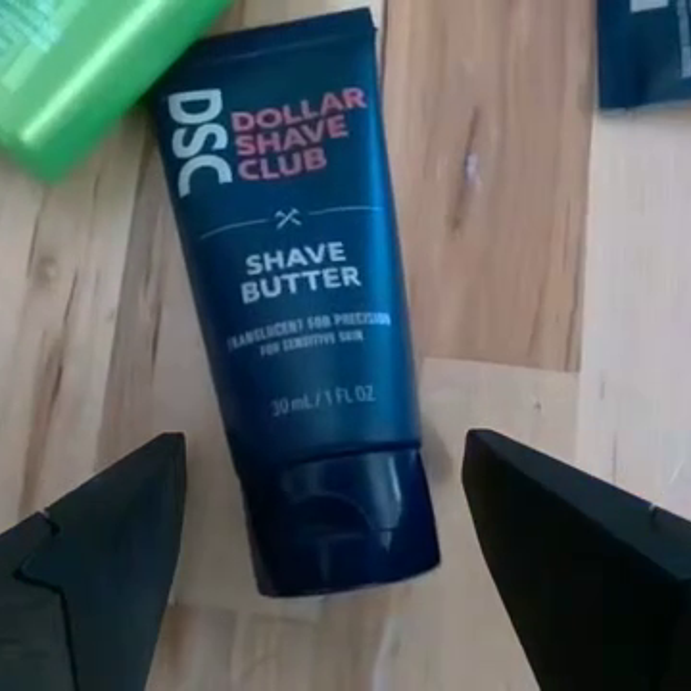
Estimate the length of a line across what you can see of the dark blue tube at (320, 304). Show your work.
True size ≈ 3.3 cm
Endpoints: (199, 319), (403, 294)
Size in pixels = √((403 - 199)² + (319 - 294)²) = 206 px
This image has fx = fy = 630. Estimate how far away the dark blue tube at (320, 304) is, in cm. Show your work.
Depth = focal length × true size / size in pixels = 630 × 3.3 / 206 = 10.1 cm
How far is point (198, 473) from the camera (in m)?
0.111
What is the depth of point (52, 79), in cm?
9.9
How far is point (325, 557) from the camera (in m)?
0.088
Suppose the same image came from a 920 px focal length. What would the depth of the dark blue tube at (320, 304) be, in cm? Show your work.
Depth = focal length × true size / size in pixels = 920 × 3.3 / 206 = 14.7 cm
